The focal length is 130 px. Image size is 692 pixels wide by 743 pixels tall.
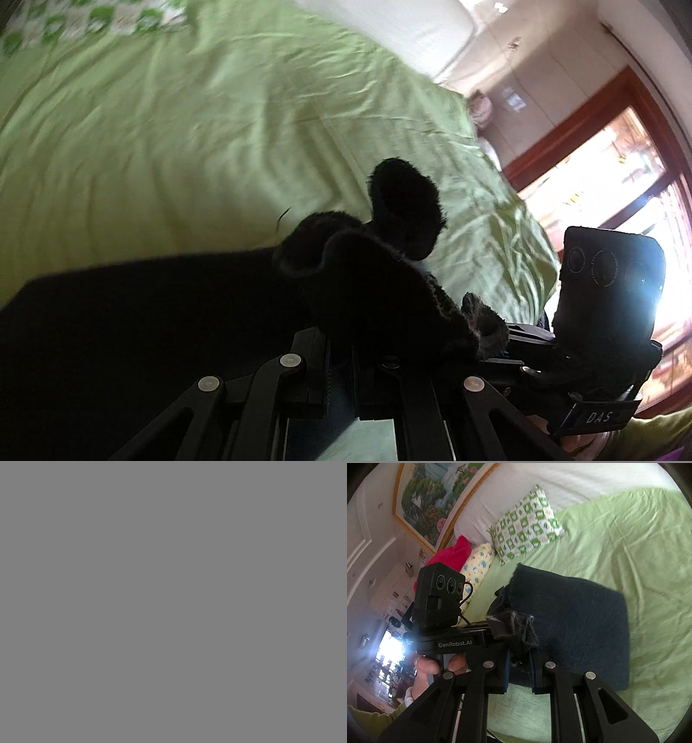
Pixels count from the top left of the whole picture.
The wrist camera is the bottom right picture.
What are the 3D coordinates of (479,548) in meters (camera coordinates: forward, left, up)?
(0.660, 0.216, 0.310)

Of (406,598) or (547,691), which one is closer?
(547,691)

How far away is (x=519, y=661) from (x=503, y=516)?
0.570 m

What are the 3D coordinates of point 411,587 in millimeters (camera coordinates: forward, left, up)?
(2161, 2342, 376)

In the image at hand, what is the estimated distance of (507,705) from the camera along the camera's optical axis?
17.7cm

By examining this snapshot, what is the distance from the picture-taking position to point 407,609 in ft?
6.838

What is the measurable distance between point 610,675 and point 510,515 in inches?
22.80

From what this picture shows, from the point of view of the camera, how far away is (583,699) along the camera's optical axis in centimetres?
5.6

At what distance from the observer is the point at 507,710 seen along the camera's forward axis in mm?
170

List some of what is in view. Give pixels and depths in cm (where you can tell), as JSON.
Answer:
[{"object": "wrinkled green sheet", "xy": [638, 549]}, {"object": "dark fleecy pants", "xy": [573, 627]}, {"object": "checked pillow", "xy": [528, 525], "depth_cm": 41.9}]

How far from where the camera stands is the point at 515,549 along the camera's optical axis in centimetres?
51.0

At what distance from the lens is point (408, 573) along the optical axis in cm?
205.1

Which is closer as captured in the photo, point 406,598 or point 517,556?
point 517,556

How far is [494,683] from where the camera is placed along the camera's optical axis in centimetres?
6.6

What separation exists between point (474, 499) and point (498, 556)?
347mm

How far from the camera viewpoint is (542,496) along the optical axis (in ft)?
1.160

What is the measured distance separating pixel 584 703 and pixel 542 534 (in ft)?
1.558

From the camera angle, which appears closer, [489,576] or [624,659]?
[624,659]
